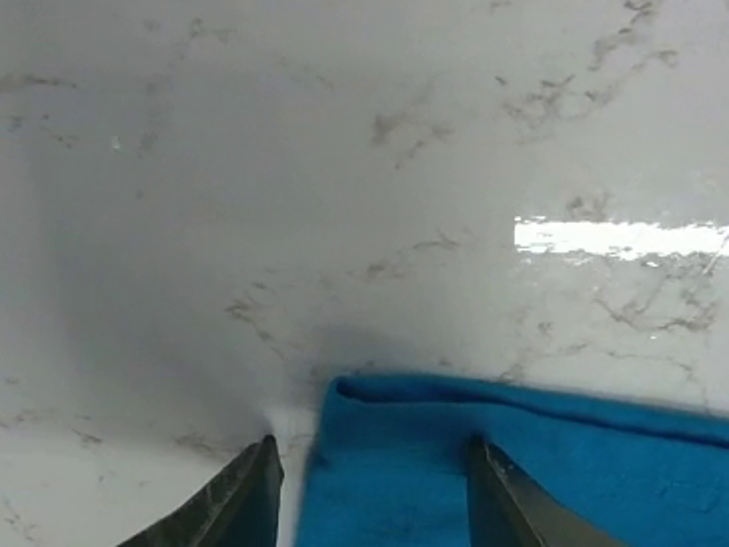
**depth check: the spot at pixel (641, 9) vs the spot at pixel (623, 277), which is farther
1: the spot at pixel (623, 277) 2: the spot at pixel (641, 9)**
1

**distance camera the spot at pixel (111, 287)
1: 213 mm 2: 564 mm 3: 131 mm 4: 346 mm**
3

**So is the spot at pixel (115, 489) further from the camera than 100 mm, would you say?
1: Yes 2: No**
1

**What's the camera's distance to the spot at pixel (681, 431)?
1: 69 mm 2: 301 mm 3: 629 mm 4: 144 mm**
4

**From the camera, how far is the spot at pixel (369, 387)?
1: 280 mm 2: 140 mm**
2

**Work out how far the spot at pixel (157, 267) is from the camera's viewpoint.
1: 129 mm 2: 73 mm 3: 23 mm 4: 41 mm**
1

